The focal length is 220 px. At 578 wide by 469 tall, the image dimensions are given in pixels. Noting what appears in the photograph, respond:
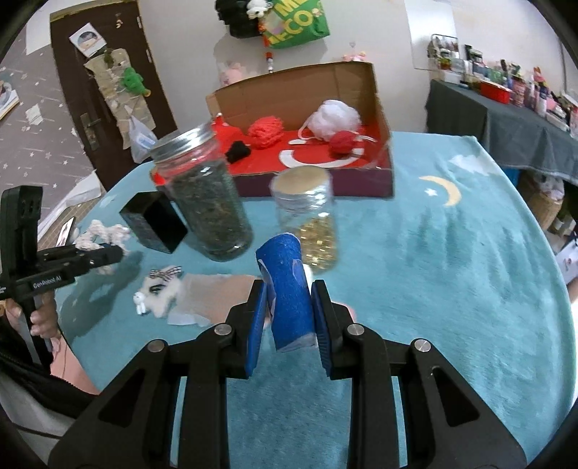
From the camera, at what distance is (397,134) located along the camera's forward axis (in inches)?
14.24

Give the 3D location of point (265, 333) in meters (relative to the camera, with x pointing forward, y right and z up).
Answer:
(0.149, -0.015, -0.075)

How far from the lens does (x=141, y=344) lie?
0.15 meters

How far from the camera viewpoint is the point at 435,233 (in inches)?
6.95

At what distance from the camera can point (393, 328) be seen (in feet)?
0.42

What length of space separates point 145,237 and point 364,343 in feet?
0.87

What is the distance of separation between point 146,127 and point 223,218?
158.8 centimetres

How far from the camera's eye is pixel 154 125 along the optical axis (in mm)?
1309

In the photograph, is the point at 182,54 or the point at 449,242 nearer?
the point at 449,242

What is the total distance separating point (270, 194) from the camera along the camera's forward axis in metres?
0.27

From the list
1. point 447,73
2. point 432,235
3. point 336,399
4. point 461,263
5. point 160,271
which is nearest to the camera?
point 336,399

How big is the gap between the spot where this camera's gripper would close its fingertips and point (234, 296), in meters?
0.06

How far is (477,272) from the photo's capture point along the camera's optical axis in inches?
5.27

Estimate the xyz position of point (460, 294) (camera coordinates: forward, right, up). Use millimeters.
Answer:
(127, 133, -50)

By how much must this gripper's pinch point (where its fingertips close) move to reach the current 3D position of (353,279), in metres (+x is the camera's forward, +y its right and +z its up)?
(0.038, 0.051, -0.002)

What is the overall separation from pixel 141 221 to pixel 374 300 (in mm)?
242

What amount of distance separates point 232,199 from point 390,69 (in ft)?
4.08

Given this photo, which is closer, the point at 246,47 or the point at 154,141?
the point at 246,47

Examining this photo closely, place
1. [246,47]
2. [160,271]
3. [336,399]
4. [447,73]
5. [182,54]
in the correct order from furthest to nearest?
[182,54] > [246,47] > [447,73] > [160,271] > [336,399]

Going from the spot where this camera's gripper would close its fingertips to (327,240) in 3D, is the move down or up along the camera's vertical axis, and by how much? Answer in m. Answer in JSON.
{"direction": "up", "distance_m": 0.029}

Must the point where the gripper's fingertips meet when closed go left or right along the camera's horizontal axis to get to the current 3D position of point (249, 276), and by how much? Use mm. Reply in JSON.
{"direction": "left", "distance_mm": 32}

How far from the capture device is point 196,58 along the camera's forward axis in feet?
3.59

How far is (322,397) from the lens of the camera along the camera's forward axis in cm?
10.7

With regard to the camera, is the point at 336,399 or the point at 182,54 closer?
the point at 336,399

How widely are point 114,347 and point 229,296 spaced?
149 millimetres

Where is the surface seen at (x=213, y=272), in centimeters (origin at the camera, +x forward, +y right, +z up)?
(20.6, -7.1, -4.1)

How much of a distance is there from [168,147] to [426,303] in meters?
0.22
